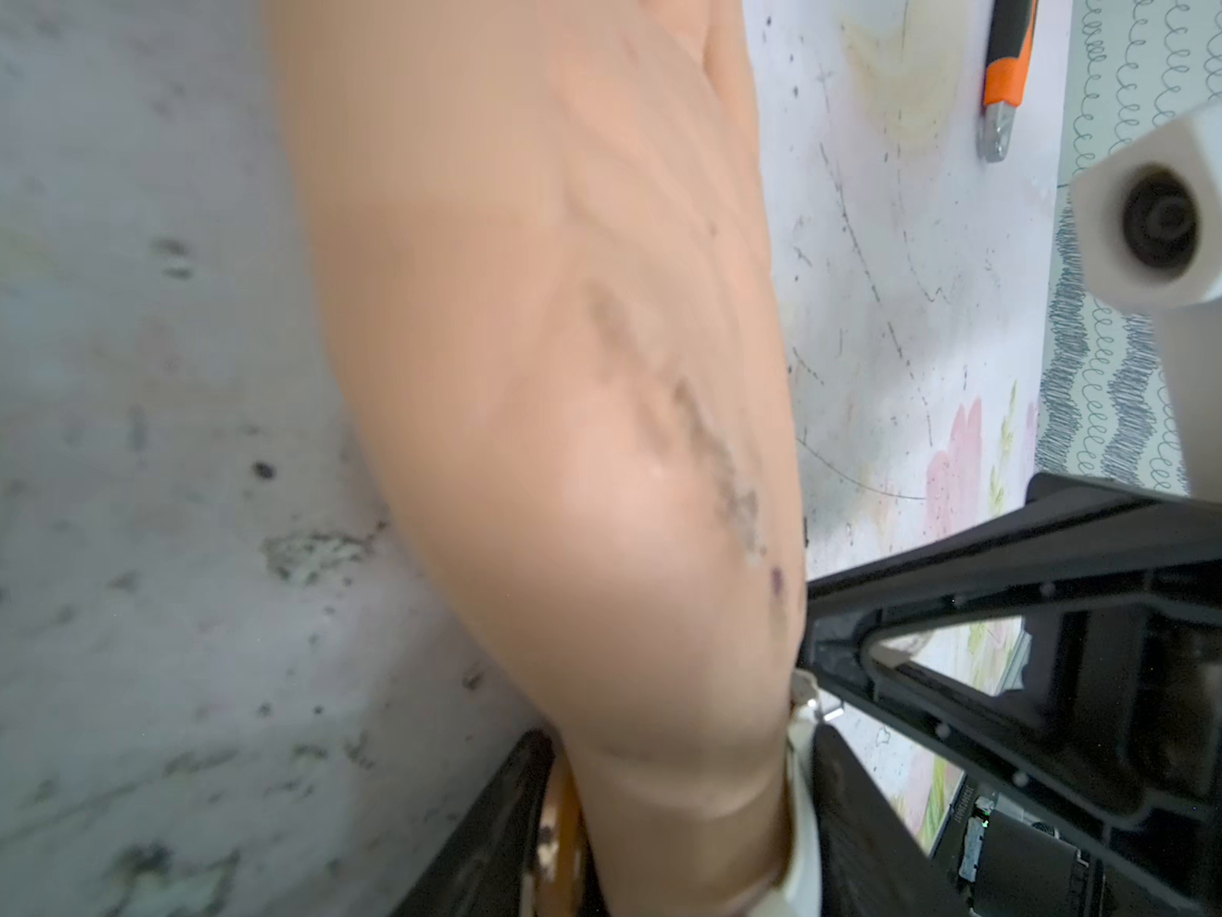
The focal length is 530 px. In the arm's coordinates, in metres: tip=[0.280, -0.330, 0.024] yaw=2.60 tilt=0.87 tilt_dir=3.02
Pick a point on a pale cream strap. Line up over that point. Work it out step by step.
Pale cream strap: at (806, 849)
Going straight down, the gripper lands at: (630, 727)
Gap right in the picture ≈ -0.004 m
Gap up in the picture ≈ 0.002 m
Picture right, in the arm's axes = (cos(yaw), sin(yaw)) = (cos(2.60), sin(2.60)) = (-0.857, 0.516)
Picture up, in the arm's axes = (-sin(yaw), cos(yaw)) = (-0.516, -0.857)
Move = gap right × picture right + gap up × picture up = -0.004 × (-0.857, 0.516) + 0.002 × (-0.516, -0.857) = (0.002, -0.004) m
Target = tip + move = (0.280, -0.330) + (0.002, -0.004) = (0.282, -0.334) m
Length of the move = √(0.002² + (-0.004)²) = 0.004 m
Lined up before moving (within 0.02 m)? 0.004 < 0.02, so yes
